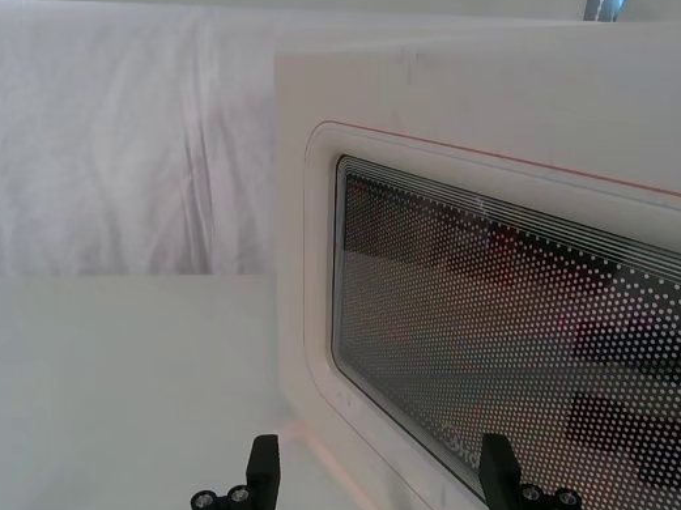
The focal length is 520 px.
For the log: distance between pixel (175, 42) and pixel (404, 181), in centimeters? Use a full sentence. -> The estimated distance from pixel (404, 181) to pixel (175, 42) is 50.1cm.
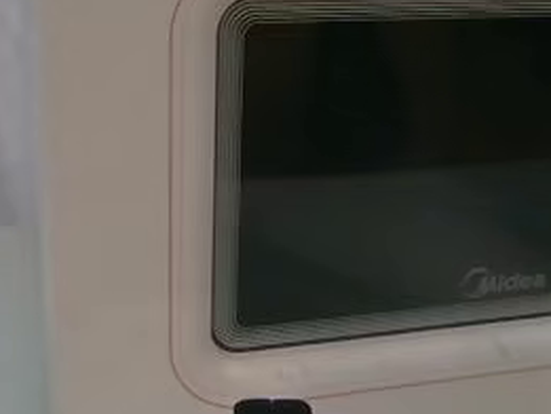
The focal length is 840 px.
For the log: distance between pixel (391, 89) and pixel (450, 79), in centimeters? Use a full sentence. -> The estimated distance from pixel (450, 79) to pixel (391, 89) is 2.1cm.
